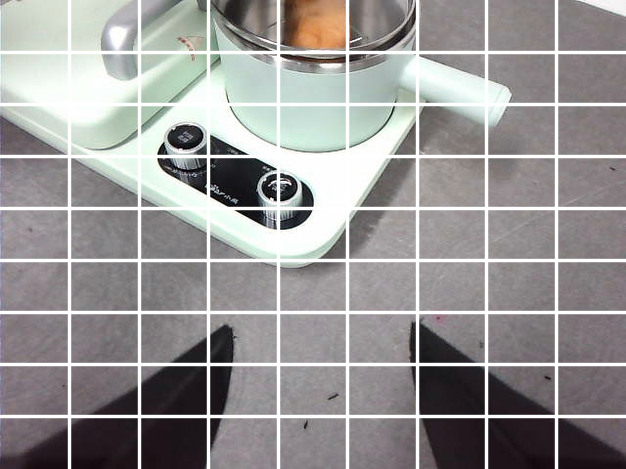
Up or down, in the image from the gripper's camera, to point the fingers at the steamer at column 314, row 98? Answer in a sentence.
In the wrist camera frame, the gripper points at the steamer at column 314, row 98 by going up.

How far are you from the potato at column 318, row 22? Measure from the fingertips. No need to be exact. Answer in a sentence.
The distance from the fingertips to the potato at column 318, row 22 is 28 centimetres.

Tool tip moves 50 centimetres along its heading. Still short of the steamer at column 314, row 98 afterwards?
No.

